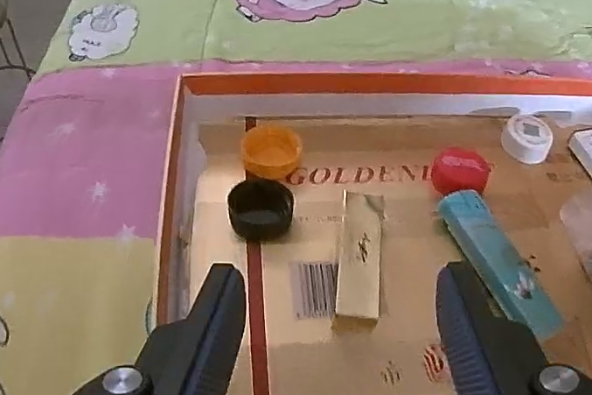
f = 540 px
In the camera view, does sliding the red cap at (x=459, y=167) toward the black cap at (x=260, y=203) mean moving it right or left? left
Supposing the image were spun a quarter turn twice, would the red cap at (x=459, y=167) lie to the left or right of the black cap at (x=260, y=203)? left
